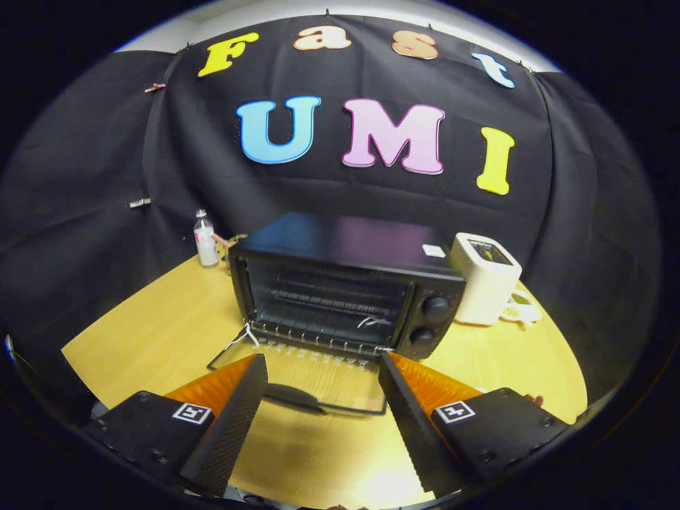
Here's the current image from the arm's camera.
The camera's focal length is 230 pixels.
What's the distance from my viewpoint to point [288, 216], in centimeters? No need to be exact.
approx. 47 cm

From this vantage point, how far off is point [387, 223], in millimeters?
approx. 461 mm

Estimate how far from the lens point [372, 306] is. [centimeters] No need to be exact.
approx. 44 cm

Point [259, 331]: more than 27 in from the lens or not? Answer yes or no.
no

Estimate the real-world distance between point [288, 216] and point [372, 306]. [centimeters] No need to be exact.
approx. 27 cm

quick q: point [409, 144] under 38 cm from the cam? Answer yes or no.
no

